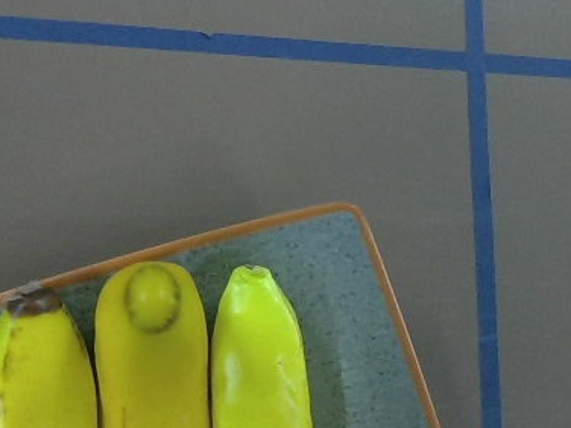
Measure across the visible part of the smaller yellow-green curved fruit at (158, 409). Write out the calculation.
Actual span: about 3.4 cm
Endpoints: (102, 413), (208, 406)
Span in the image = sqrt((208 - 102)^2 + (413 - 406)^2) = 106 px
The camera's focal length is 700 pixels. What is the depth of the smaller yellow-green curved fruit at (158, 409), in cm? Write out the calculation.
Depth = focal length * actual span / span in the image = 700 * 3.4 / 106 = 22.5 cm
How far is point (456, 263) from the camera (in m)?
0.34
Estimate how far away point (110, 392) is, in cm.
22.9
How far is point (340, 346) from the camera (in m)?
0.27
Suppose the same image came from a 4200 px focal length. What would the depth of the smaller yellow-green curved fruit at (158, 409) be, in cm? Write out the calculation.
Depth = focal length * actual span / span in the image = 4200 * 3.4 / 106 = 134.7 cm
